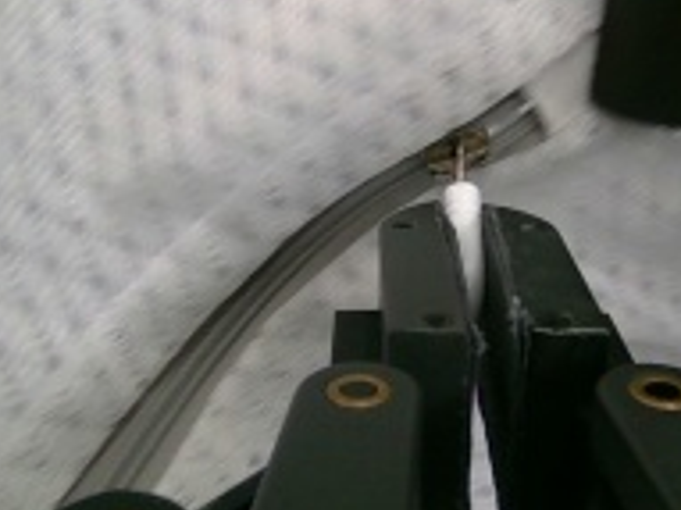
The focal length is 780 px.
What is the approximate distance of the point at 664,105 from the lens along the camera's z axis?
0.329 feet

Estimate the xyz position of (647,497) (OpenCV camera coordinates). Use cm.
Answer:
(2.4, 1.9, 5.9)

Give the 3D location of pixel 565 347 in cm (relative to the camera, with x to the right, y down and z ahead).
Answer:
(2.2, 0.9, 7.4)

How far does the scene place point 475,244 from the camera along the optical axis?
0.324ft

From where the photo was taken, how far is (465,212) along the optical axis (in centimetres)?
10.4

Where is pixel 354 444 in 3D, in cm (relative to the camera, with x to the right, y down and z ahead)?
(0.1, 1.6, 6.5)

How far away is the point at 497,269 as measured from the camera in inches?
3.46

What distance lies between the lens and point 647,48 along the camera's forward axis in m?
0.099

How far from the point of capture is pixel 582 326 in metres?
0.075

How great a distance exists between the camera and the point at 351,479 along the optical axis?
0.061m

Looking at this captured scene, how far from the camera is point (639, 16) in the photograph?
3.88 inches

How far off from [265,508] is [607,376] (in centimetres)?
3.5

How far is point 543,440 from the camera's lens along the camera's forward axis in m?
0.077
